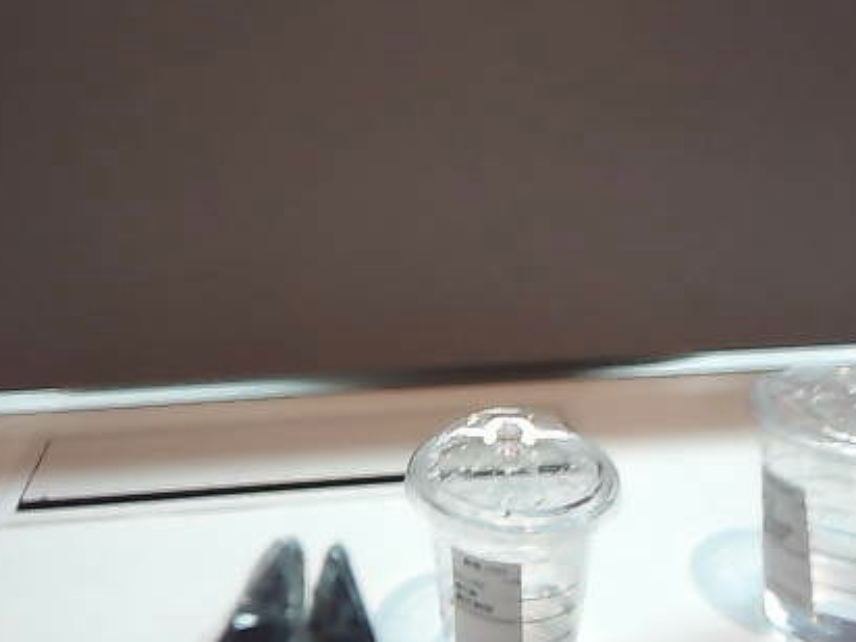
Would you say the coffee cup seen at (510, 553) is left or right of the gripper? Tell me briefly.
It's right for the coffee cup seen at (510, 553).
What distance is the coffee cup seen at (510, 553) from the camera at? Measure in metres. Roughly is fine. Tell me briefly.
Estimated at 0.40 meters.
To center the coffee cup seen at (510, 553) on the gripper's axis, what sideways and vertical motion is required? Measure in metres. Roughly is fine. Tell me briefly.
You'd move 0.05 meters to the right and 0.25 meters down.
